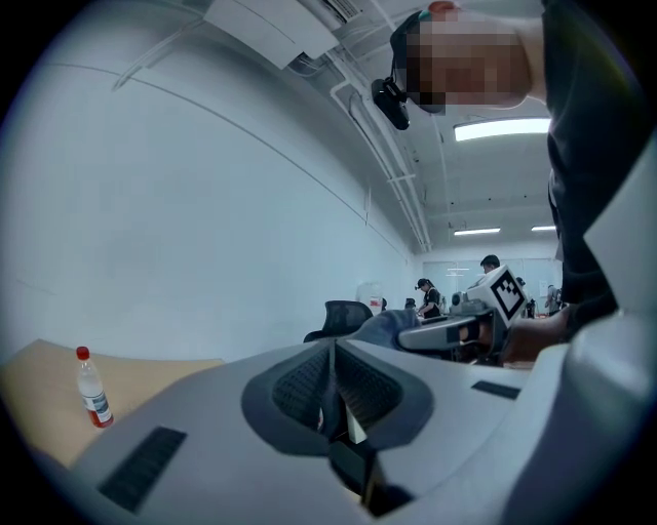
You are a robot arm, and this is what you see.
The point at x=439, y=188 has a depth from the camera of 3.05 metres.
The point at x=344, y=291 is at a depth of 1.64 metres.
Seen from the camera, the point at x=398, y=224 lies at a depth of 3.32 metres.
